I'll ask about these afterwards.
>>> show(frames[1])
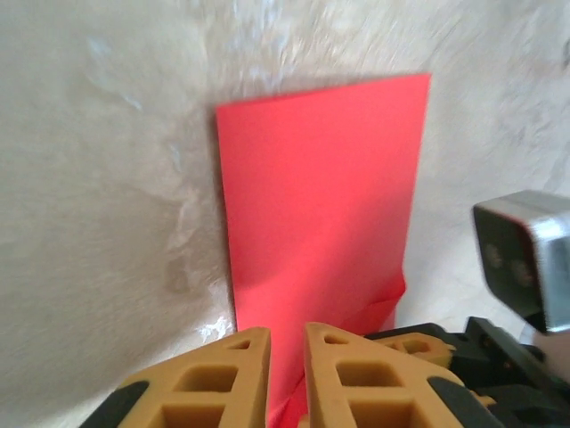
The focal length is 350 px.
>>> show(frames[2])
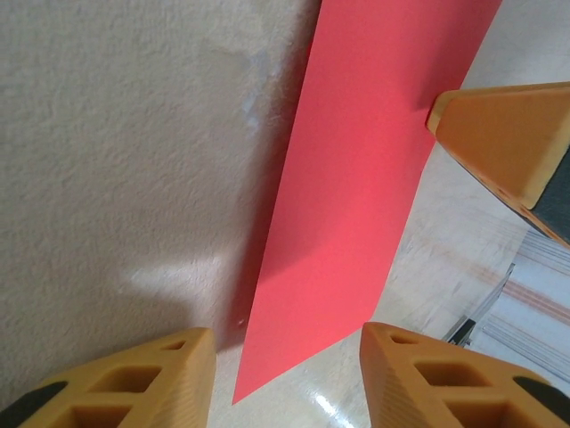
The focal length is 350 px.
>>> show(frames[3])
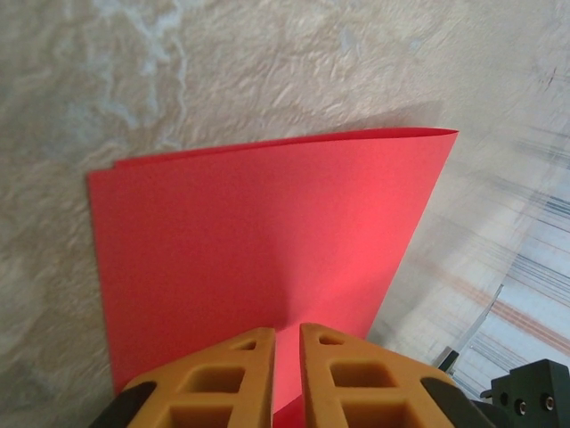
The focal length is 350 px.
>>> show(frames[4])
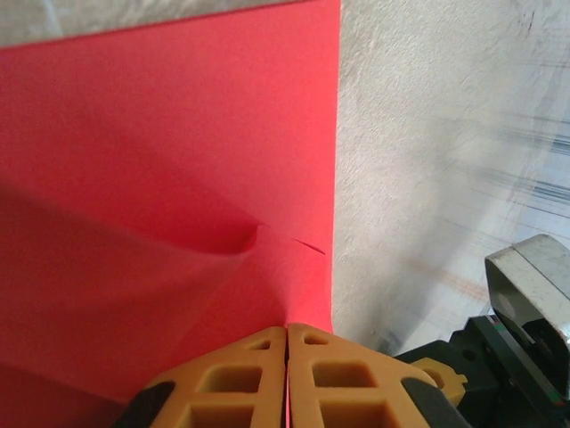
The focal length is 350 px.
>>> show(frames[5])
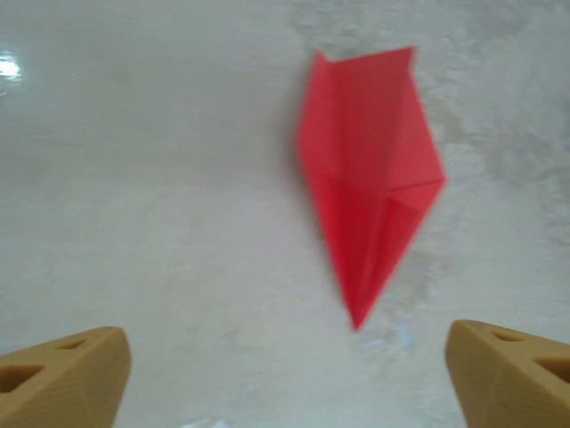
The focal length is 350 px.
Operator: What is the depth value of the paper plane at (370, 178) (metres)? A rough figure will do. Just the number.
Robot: 0.24
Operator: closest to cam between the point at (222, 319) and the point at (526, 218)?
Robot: point at (222, 319)
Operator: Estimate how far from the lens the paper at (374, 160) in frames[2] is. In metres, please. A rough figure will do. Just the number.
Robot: 0.12
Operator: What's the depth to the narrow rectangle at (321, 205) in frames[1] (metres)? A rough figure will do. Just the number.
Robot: 0.12
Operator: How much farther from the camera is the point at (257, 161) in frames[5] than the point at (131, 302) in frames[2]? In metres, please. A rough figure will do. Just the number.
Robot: 0.18
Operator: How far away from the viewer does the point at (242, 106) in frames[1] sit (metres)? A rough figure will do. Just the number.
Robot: 0.08
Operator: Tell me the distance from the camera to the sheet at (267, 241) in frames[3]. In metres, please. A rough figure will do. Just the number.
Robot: 0.08
